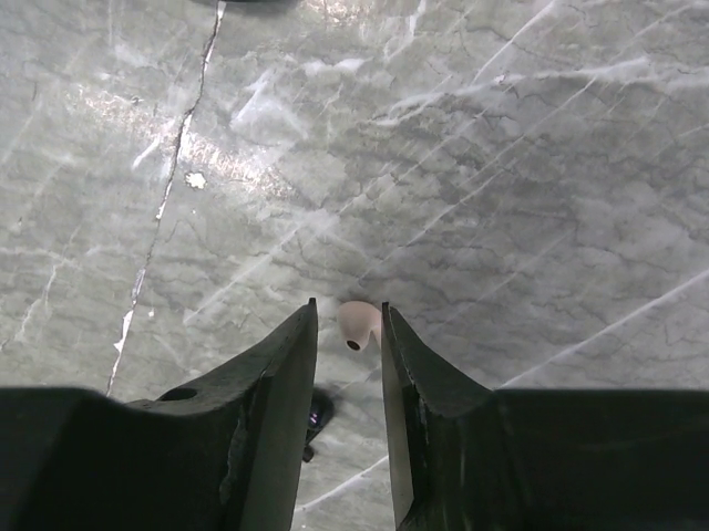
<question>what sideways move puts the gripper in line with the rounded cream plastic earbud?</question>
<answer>Right 0.004 m</answer>
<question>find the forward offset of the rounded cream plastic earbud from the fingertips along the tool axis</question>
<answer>0.008 m</answer>
